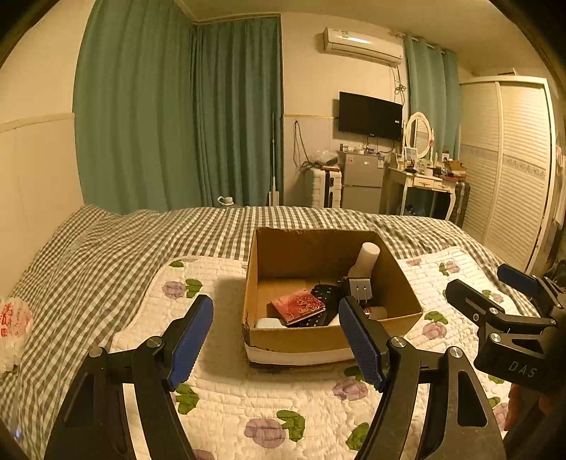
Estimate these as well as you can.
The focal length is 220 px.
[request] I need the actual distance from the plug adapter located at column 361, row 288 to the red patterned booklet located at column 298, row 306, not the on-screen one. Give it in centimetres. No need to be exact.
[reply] 10
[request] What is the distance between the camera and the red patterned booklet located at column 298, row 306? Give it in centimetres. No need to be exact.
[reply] 32
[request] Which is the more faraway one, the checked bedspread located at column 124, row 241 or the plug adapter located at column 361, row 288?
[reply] checked bedspread
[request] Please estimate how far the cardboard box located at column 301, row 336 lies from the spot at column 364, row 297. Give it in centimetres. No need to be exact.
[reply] 14
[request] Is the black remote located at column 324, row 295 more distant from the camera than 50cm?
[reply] no
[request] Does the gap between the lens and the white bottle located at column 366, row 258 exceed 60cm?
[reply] no
